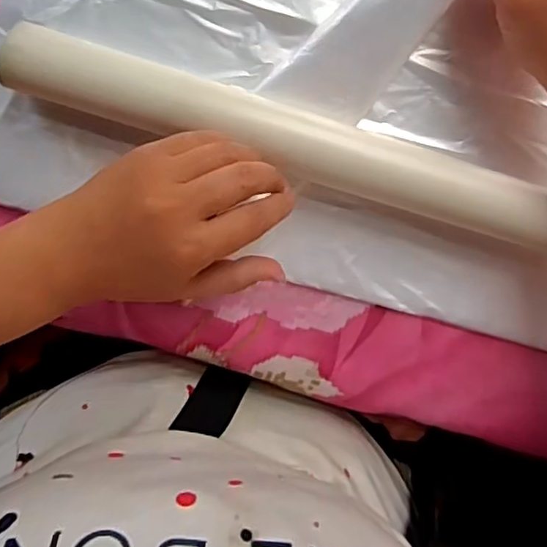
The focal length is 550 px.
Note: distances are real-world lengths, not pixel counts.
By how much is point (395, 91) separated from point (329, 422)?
0.237 metres

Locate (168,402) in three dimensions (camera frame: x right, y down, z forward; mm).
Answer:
(-65, 74, 390)

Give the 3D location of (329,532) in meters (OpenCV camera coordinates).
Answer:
(0.026, 0.104, 0.271)

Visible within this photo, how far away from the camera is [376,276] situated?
36.6 centimetres

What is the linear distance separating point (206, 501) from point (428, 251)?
7.77 inches

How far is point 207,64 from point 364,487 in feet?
0.975

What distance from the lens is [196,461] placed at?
1.022 ft

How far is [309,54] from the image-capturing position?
315 millimetres

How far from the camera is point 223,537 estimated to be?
0.860ft

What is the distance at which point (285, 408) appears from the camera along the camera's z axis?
0.417 metres

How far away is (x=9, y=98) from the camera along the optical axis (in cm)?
32.5

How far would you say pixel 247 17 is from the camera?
31.7cm

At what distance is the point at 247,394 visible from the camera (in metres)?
0.408

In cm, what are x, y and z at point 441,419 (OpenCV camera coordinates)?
(11.8, 9.3, 41.3)

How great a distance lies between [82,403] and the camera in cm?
39.7

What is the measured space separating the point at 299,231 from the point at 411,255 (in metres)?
0.077
